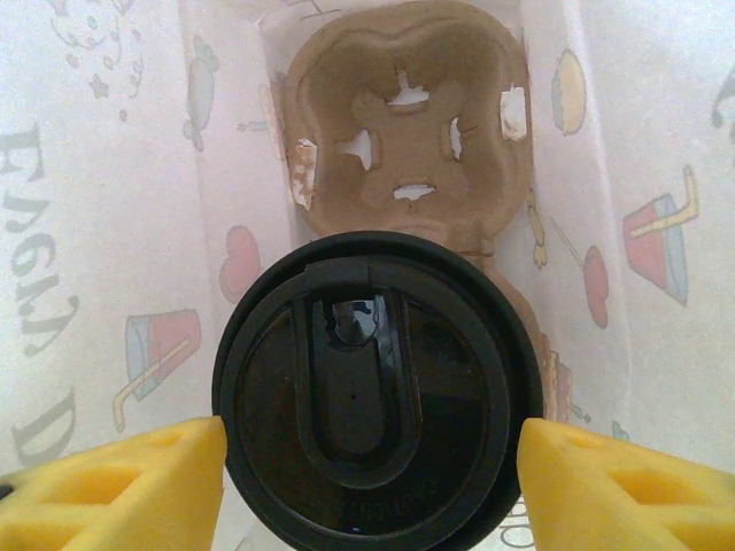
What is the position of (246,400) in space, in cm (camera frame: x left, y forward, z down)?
(3.4, 12.2, 3.5)

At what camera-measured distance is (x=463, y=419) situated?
0.112 metres

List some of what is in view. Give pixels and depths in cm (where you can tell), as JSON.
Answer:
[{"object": "takeout coffee", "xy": [373, 390], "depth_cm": 11.2}, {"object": "brown cardboard cup carrier", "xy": [403, 126]}, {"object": "white paper bag", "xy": [103, 230]}]

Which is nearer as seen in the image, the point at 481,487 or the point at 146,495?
the point at 146,495

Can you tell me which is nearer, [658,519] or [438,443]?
[658,519]

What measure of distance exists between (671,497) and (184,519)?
0.078m

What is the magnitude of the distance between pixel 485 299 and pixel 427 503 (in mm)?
54

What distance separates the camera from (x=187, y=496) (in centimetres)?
7.5

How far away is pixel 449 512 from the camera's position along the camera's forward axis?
0.359ft

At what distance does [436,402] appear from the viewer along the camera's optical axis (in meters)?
0.114

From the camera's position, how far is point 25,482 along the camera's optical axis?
2.57 inches

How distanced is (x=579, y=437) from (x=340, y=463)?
0.058 m

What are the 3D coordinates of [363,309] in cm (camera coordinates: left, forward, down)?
(0.2, 11.7, 1.0)

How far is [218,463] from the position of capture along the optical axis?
0.292 feet

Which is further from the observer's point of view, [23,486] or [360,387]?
[360,387]

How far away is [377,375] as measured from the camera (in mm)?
112

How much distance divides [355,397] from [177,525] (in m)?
0.051

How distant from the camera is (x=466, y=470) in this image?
11.1 cm
